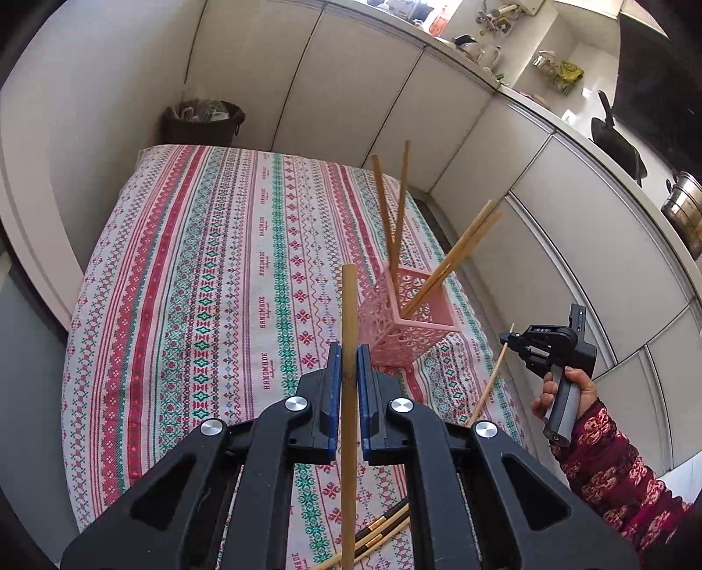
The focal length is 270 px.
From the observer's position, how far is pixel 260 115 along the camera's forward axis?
80.5 centimetres

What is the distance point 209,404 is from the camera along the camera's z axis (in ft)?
0.685

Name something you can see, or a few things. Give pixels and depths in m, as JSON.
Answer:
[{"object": "patterned tablecloth", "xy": [211, 280], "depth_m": 0.287}, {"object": "bamboo chopstick", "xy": [349, 333], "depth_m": 0.119}, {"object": "pink basket", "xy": [413, 325], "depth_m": 0.234}]

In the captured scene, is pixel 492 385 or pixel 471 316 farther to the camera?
pixel 471 316

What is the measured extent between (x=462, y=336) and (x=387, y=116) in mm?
915

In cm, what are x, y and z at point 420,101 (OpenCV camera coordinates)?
(27.7, -73.6, 86.7)

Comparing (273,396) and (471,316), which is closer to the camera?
(273,396)

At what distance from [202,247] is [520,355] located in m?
0.503

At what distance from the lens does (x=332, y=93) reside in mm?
795

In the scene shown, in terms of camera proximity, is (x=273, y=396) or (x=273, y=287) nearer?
(x=273, y=396)

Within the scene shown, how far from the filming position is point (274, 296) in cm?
31.2

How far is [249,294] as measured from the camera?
29.9 centimetres

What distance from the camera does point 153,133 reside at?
0.522 meters

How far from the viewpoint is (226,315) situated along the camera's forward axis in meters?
0.271

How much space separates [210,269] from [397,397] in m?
0.286

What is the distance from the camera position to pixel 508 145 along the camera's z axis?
82.2cm

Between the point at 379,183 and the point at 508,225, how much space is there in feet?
2.765

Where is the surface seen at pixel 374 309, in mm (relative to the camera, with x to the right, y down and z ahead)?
(25, 24, 283)
